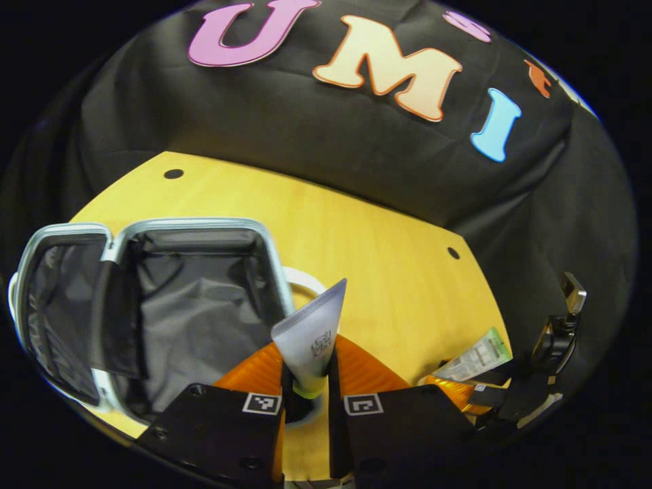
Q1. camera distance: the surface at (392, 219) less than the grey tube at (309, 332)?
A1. no

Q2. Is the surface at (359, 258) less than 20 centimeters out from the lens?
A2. no

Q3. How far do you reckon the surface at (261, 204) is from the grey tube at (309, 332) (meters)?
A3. 0.408 meters

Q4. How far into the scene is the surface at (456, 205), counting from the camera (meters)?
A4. 0.605 meters

